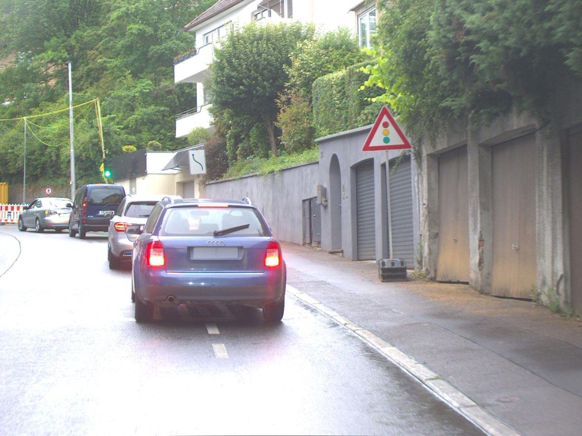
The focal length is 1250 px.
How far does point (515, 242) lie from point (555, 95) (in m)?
4.53

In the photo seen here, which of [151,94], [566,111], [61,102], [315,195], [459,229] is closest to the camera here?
[566,111]

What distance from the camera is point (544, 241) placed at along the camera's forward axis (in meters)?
15.5

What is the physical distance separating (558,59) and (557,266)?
3.64 meters

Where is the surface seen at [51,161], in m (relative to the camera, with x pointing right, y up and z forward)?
(-13.55, 3.20, 70.37)

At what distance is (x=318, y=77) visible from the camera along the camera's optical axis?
3689 cm

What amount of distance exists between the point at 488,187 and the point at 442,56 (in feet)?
8.60

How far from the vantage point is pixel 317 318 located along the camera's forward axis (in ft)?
50.1

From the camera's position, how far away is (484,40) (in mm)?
12590

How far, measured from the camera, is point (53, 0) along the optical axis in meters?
77.4

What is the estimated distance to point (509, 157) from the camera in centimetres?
1704

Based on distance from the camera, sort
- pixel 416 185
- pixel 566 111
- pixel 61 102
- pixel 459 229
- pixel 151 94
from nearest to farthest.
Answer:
pixel 566 111, pixel 459 229, pixel 416 185, pixel 151 94, pixel 61 102

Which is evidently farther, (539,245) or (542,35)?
(539,245)

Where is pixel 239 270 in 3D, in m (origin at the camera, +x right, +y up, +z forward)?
(-0.56, -0.57, 13.51)

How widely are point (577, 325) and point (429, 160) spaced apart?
25.7 ft

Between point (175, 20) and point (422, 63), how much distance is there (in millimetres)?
54559

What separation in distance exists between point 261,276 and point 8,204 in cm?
5234

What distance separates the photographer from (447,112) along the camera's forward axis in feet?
57.5

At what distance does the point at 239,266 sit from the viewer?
1350cm

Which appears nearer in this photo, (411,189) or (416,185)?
(411,189)

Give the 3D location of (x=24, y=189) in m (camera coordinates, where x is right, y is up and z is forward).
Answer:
(-15.80, 1.71, 73.64)

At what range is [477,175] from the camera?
18.6 meters

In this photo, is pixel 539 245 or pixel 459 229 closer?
pixel 539 245
